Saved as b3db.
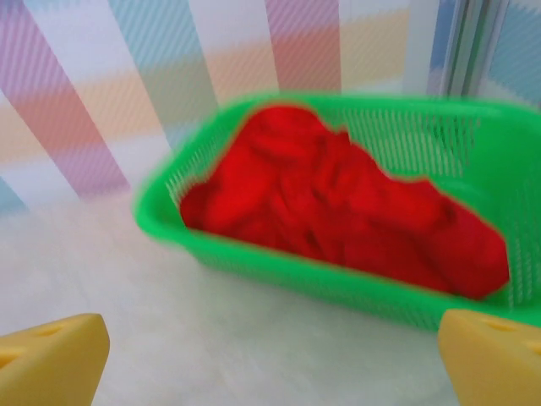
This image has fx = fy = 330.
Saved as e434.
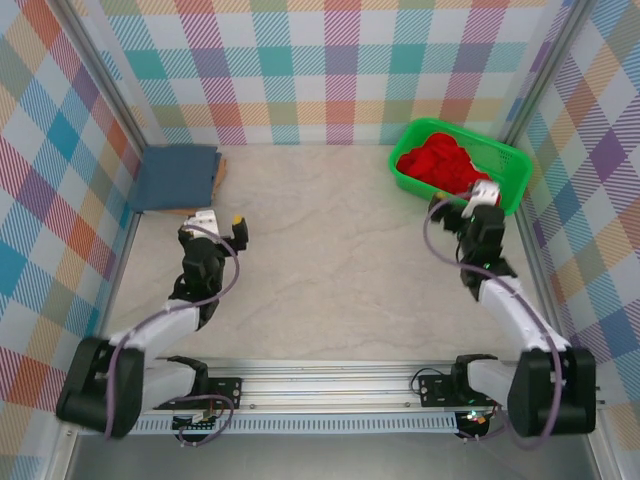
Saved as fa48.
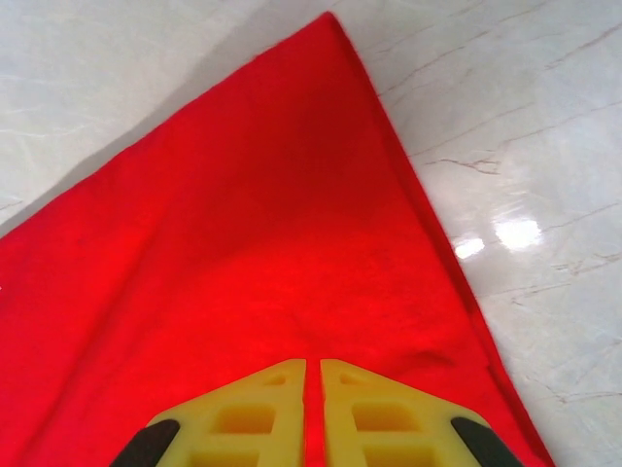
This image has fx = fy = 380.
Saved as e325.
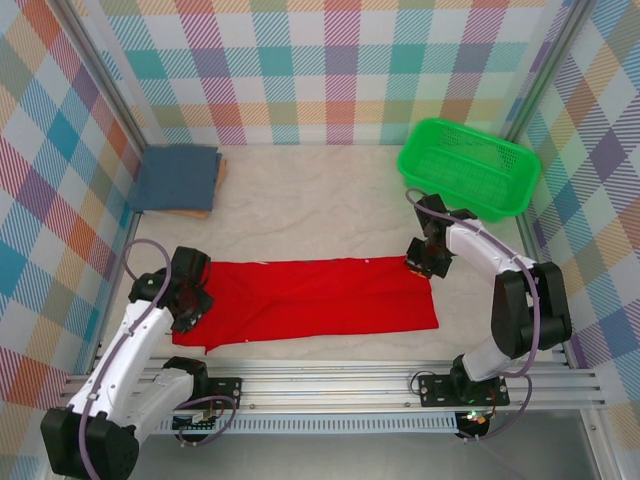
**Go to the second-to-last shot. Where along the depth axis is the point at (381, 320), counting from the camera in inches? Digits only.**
5.6

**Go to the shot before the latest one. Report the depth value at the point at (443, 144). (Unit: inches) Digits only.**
4.6

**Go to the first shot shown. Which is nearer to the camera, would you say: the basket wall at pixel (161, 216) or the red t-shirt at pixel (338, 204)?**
red t-shirt

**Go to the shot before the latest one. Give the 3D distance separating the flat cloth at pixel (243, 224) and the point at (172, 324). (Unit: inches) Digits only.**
2.2

